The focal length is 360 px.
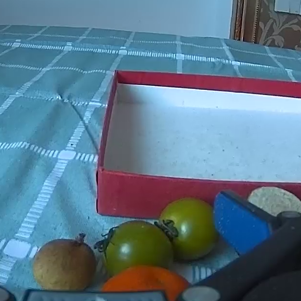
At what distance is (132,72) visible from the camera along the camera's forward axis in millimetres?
370

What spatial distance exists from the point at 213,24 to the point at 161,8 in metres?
0.150

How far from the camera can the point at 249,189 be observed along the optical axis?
209 mm

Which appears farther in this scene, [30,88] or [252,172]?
[30,88]

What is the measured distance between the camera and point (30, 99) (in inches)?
14.60

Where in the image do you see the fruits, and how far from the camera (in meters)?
(138, 246), 0.168 meters

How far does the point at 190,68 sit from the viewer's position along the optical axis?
52.5cm

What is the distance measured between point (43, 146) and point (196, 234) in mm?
162

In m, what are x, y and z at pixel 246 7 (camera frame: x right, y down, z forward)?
(0.265, -0.366, 0.876)

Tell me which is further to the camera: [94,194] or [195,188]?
[94,194]

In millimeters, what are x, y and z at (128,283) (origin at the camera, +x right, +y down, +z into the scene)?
(-8, 54, 140)

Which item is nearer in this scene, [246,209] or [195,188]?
[246,209]

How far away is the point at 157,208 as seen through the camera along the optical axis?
0.717ft

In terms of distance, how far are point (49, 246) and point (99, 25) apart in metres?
0.825

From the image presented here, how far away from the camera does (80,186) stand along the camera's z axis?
25.0 centimetres

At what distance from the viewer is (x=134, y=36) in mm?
674

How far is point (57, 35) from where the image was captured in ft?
2.115

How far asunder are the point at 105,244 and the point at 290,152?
0.209 metres
